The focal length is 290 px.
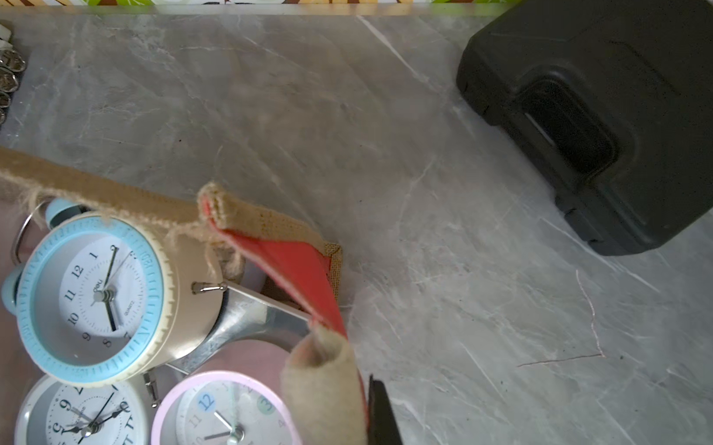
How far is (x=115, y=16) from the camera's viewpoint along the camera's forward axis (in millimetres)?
407

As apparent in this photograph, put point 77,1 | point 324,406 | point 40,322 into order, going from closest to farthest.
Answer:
point 324,406, point 40,322, point 77,1

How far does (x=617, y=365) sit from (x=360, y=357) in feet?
0.788

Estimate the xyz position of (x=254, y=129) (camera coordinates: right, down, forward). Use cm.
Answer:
(-12.3, -10.4, 35.5)

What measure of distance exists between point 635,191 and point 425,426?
26.1 centimetres

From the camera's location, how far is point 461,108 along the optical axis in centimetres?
33.7

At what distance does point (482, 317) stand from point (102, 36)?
58.4cm

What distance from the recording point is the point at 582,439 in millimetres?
263

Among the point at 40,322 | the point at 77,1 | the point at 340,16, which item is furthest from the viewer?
the point at 77,1

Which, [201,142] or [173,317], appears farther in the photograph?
[201,142]

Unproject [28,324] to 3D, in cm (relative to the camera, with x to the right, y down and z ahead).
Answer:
(-15.2, 4.4, 13.2)

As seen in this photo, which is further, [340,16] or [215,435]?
[340,16]

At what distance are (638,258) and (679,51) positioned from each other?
6.75 inches

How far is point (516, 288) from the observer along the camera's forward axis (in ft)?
0.962

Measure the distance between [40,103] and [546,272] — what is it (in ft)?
2.126

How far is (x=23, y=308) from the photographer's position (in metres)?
0.133

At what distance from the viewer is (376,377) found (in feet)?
0.942

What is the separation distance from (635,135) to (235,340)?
0.339 m

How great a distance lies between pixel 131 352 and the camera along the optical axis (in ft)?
0.437

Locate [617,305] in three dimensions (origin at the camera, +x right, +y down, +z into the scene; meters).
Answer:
(0.250, 0.075, 0.282)

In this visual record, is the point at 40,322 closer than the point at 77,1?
Yes

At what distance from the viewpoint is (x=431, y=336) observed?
0.955ft

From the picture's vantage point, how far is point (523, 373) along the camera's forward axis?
0.910ft
